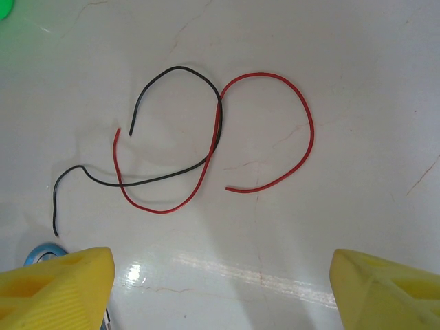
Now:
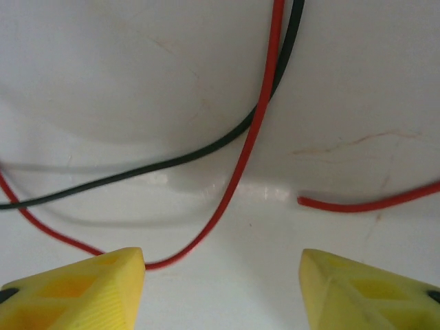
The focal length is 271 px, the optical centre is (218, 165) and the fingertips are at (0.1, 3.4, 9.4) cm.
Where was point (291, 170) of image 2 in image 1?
[222, 176]
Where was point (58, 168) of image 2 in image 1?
[141, 176]
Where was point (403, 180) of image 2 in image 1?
[264, 179]
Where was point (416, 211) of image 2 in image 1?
[272, 193]
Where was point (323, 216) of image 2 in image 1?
[236, 196]
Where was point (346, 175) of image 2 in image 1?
[243, 177]
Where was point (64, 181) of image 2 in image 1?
[141, 179]
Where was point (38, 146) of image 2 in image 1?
[137, 166]
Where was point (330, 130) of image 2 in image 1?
[235, 160]
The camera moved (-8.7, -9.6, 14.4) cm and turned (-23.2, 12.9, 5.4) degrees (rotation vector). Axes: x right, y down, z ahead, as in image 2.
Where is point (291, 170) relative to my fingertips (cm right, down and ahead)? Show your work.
Same point in image 1: (222, 176)
Lens distortion: small
With the camera's turn undone = (222, 176) rotated by (23.2, -12.9, -5.4) degrees = (153, 63)
Disparity in x = 153 - 291 = -138 px
Pixels from centre = 153 - 218 = -65 px
Depth = (focal length * move right - pixels from centre * move ahead) / disparity = (271 * (-8.7) - (-65) * 14.4) / (-138) = (-2357.7 - (-936)) / (-138) = -1421.7 / (-138) = 10.3 cm
Right of the camera = (x - centre x) * depth / focal length = (291 - 218) * 10.3 / 271 = 2.8 cm
Down from the camera = (y - centre y) * depth / focal length = (170 - 165) * 10.3 / 271 = 0.2 cm
Offset = (right, down, depth) - fingertips = (2.8, 0.2, 10.3) - (0.1, 3.4, 9.4) = (2.7, -3.2, 0.9) cm
Would the fingertips close on that exact spot? no
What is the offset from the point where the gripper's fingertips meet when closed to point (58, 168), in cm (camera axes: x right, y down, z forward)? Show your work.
Same point in image 1: (141, 176)
Lens distortion: small
With the camera's turn undone = (141, 176) rotated by (23.2, -12.9, -5.4) degrees = (56, 69)
Disparity in y = 69 - 168 = -99 px
Pixels from centre = 69 - 165 = -96 px
Depth = (focal length * move down - pixels from centre * move ahead) / disparity = (271 * (-9.6) - (-96) * 14.4) / (-99) = (-2601.6 - (-1382.4)) / (-99) = -1219.2 / (-99) = 12.3 cm
Right of the camera = (x - centre x) * depth / focal length = (58 - 218) * 12.3 / 271 = -7.3 cm
Down from the camera = (y - centre y) * depth / focal length = (168 - 165) * 12.3 / 271 = 0.1 cm
Offset = (right, down, depth) - fingertips = (-7.3, 0.1, 12.3) - (0.1, 3.4, 9.4) = (-7.4, -3.3, 2.9) cm
Would the fingertips close on that exact spot? no
